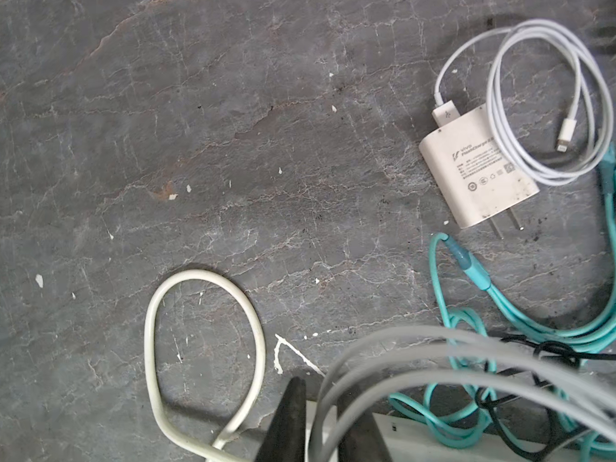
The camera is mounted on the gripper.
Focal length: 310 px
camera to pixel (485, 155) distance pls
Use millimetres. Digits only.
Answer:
176
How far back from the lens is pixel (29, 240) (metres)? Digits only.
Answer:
0.264
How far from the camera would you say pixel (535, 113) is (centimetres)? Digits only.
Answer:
19.5
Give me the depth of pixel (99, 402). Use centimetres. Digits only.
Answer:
24.4
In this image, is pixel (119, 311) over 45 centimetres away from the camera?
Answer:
No.
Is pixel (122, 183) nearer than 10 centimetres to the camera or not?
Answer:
No.
